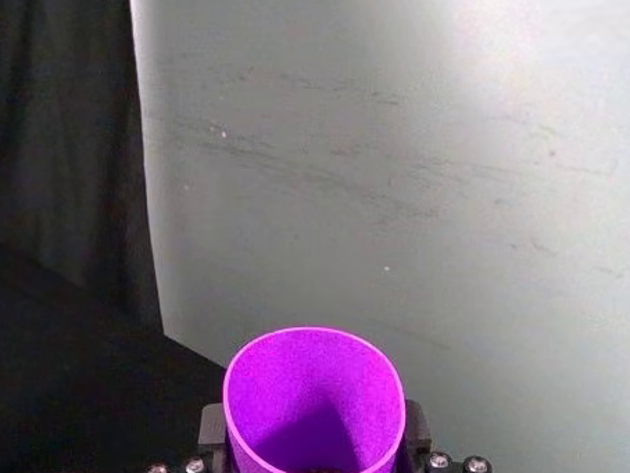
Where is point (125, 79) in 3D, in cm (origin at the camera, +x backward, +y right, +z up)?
(-86.1, -30.8, 25.5)

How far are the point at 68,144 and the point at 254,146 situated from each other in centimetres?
33.2

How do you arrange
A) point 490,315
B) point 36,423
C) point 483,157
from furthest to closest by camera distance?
point 490,315 → point 483,157 → point 36,423

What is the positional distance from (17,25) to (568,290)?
860 millimetres

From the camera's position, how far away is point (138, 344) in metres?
0.627

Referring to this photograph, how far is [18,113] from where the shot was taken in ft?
2.769

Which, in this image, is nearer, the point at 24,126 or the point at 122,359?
the point at 122,359

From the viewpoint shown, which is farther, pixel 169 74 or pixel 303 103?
pixel 169 74

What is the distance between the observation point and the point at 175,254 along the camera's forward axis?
1048 mm

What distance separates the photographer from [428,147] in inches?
28.33

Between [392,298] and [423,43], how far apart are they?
1.168 feet

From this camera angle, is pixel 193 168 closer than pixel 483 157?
No

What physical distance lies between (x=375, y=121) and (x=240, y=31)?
0.863 ft

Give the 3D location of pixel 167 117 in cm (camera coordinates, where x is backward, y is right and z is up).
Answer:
(-95.8, -26.5, 21.4)

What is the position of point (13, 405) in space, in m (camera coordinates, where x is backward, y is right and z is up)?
(-0.520, -0.298, -0.168)

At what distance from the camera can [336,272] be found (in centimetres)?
85.3

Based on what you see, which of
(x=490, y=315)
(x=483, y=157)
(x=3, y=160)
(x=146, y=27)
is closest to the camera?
(x=483, y=157)

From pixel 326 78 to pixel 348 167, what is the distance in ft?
0.424

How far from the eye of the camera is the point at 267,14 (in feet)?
2.599

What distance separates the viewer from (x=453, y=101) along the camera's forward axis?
68.6cm

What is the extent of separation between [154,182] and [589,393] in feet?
2.544

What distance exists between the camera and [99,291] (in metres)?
0.983

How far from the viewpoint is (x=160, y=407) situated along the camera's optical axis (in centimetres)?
54.0
